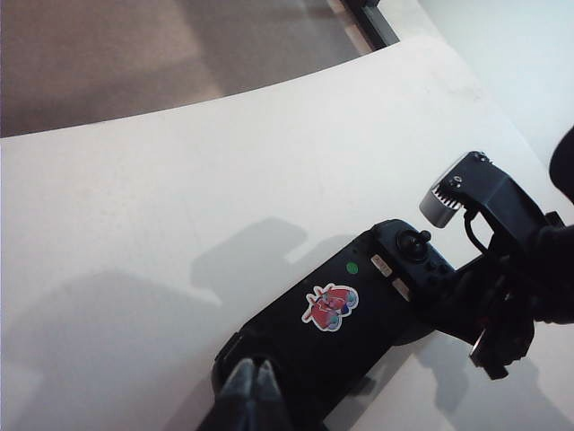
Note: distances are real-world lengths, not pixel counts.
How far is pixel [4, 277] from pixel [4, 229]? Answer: About 4 cm.
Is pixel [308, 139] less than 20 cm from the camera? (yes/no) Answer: No.
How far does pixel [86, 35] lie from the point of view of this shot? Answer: About 124 cm.
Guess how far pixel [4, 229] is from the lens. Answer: About 30 cm.
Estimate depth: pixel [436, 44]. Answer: About 58 cm.
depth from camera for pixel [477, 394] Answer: About 35 cm.
